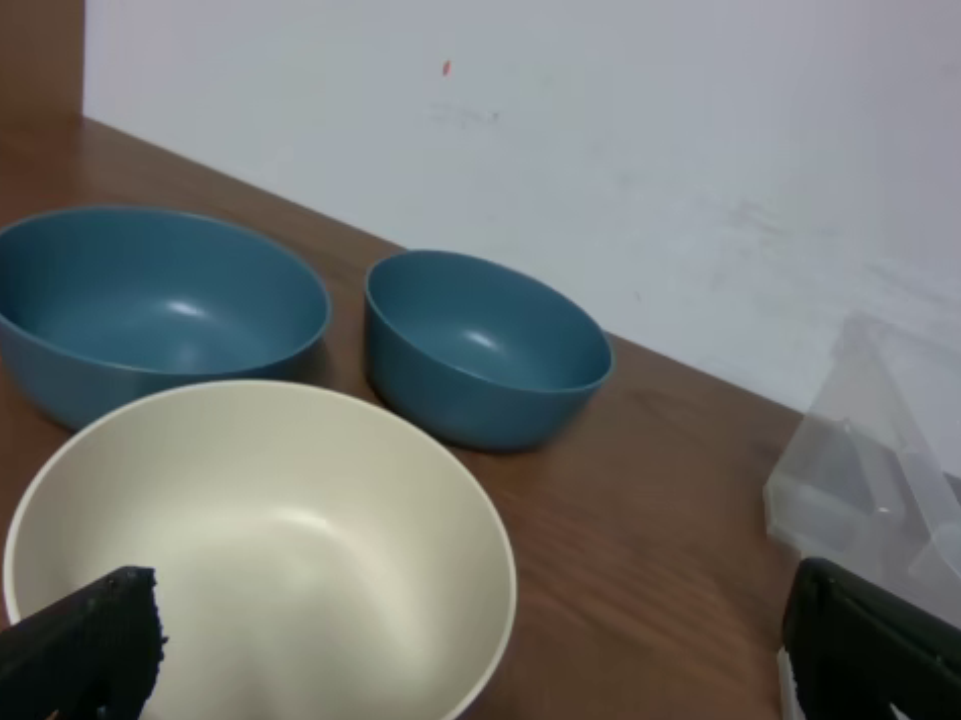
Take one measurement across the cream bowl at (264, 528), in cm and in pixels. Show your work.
Actual size ≈ 16.6 cm
Edges: (5, 554), (512, 554)
Size in pixels = 512 - 5 = 507 px
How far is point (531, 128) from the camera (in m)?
0.55
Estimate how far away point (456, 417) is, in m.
0.38
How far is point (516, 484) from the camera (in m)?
0.39
